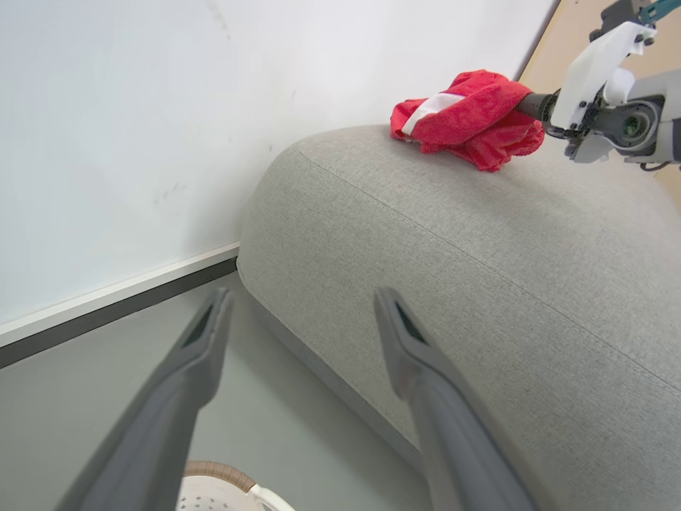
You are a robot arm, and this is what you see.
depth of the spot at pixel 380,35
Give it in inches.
I'd say 26.3 inches.

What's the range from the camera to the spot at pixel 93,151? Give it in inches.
The camera is 14.5 inches from the spot at pixel 93,151.

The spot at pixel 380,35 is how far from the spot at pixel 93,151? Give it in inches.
Roughly 21.6 inches in a straight line.

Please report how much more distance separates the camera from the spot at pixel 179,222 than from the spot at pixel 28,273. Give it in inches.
It's 6.0 inches farther away.

